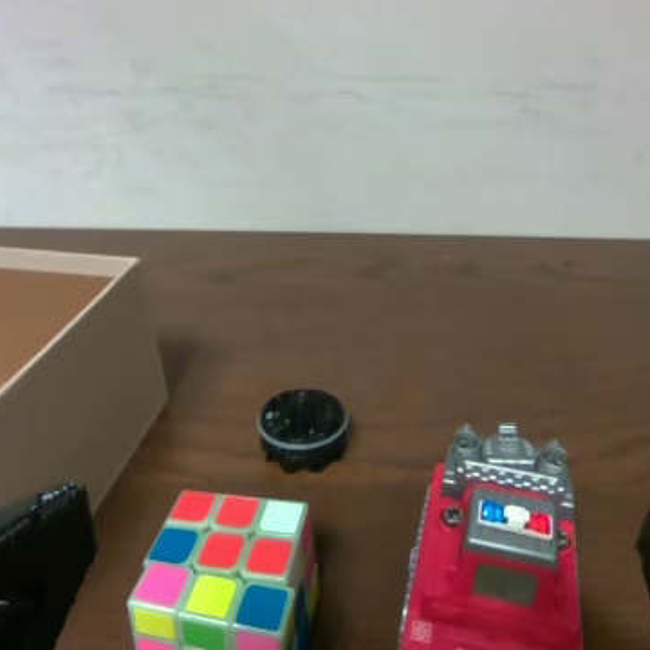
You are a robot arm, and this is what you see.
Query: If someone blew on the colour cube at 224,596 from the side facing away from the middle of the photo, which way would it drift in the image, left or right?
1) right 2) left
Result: 1) right
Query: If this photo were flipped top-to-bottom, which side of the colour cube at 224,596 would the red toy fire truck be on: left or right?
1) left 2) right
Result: 2) right
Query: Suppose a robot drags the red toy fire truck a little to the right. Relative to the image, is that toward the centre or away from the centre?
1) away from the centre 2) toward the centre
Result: 1) away from the centre
